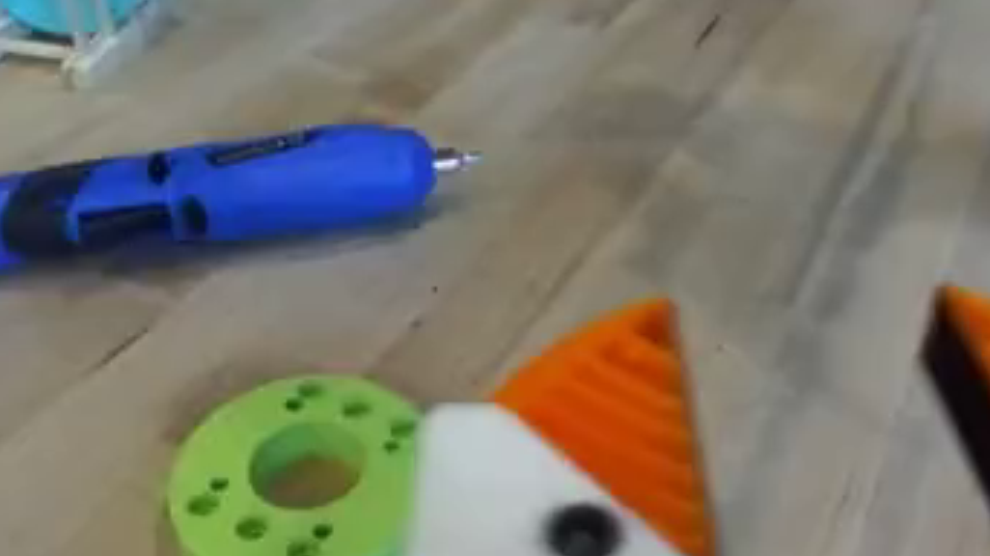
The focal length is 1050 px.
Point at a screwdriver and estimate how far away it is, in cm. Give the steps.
Location: (192, 198)
Endpoints: (196, 146), (211, 244)
Span in the image = √((211 - 196)² + (244 - 146)²) = 99 px
Real span ≈ 4.2 cm
Depth = focal length · real span / span in the image = 1050 · 4.2 / 99 = 44.5 cm
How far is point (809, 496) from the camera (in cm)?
37.2
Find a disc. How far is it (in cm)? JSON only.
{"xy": [299, 490], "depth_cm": 35.8}
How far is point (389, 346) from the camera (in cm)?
42.1
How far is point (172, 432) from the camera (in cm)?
38.0
